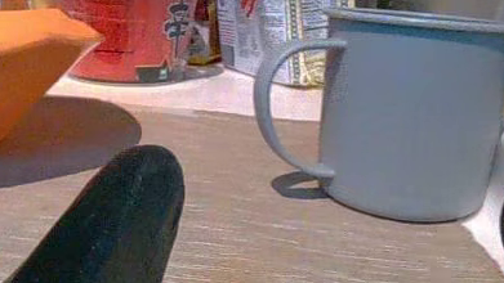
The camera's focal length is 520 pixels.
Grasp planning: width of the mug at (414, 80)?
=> ~4.0 in
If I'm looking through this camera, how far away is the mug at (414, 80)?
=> ~7.5 in
